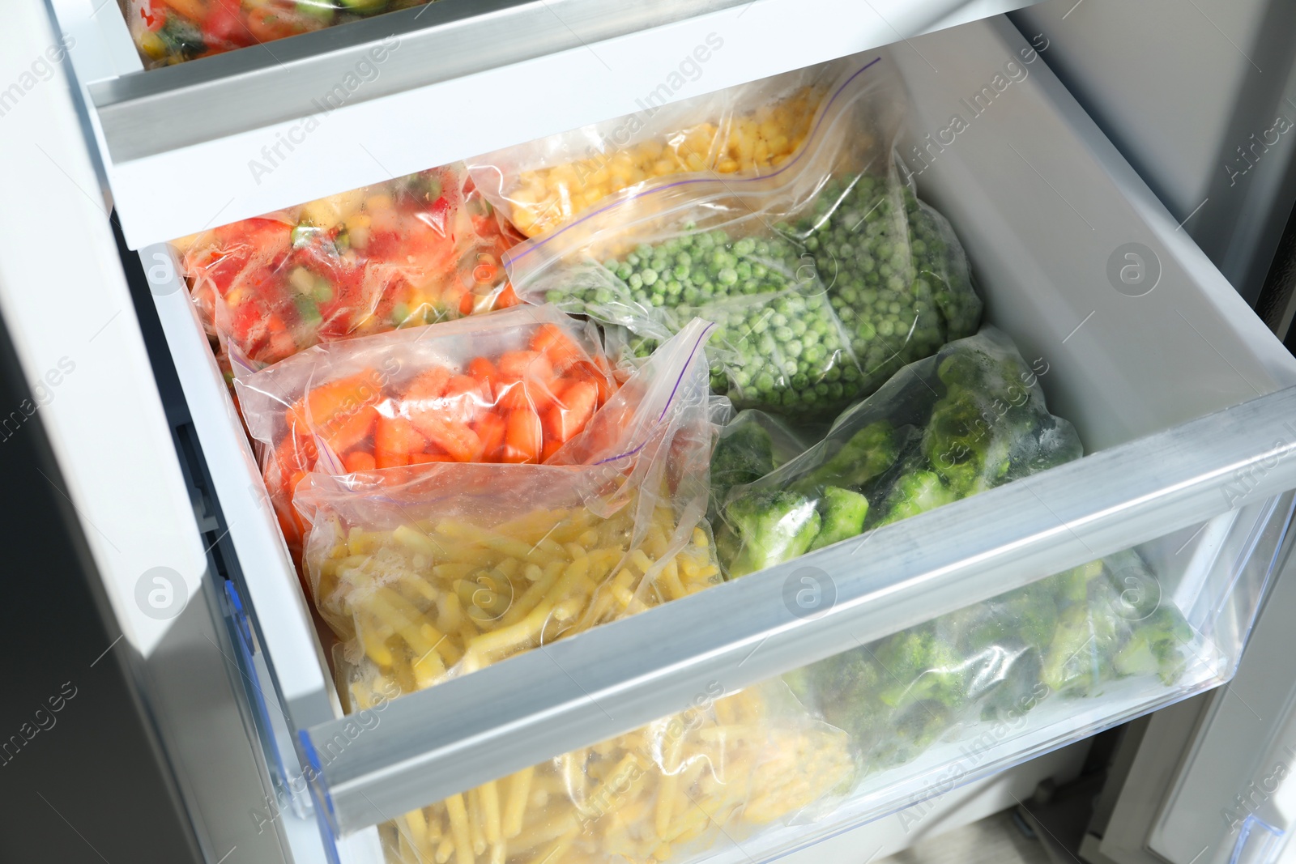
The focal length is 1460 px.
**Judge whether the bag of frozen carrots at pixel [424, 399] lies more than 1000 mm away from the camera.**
no

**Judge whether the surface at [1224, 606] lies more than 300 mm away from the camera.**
yes

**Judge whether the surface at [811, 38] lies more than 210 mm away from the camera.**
yes

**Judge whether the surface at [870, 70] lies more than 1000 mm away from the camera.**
no

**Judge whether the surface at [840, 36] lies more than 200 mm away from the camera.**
yes

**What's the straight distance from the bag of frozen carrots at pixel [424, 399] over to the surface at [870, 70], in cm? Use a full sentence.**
The distance of the bag of frozen carrots at pixel [424, 399] from the surface at [870, 70] is about 26.4 cm.

